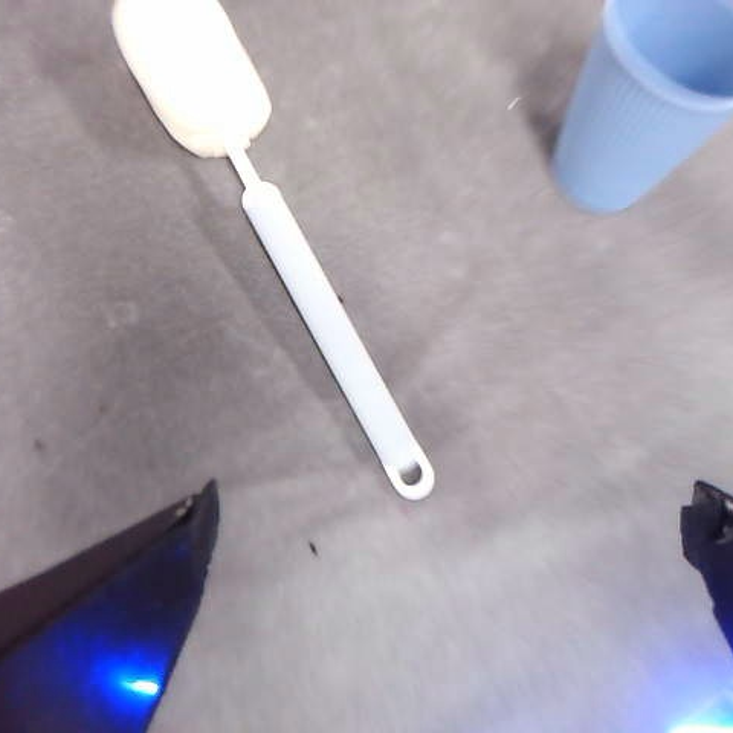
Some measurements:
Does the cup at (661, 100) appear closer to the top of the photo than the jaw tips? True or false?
True.
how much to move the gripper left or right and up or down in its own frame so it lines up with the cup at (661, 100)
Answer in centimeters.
Right: 9 cm and up: 7 cm.
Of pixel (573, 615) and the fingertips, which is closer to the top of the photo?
The fingertips.
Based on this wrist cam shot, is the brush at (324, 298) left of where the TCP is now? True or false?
True.
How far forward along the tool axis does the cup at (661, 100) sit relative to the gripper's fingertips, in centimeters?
Approx. 21 cm.
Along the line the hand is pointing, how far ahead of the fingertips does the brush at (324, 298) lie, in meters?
Approx. 0.20 m.
